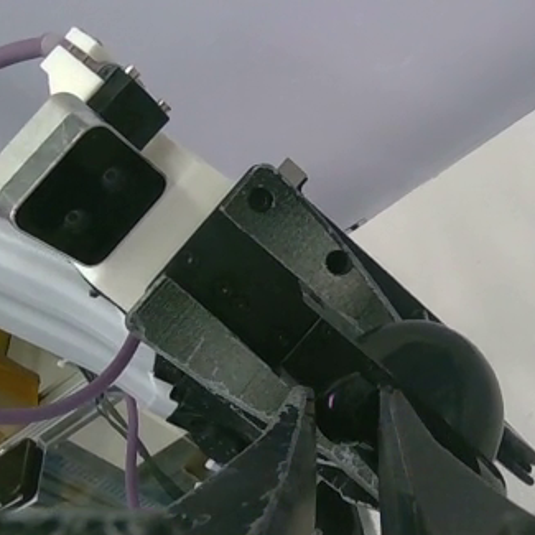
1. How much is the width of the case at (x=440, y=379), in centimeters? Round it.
2 centimeters
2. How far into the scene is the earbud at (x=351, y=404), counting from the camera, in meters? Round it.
0.15 meters
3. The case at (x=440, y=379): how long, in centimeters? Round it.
4 centimeters
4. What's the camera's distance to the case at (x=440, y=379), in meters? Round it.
0.15 meters
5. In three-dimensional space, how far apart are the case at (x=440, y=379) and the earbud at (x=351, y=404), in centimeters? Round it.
2 centimeters
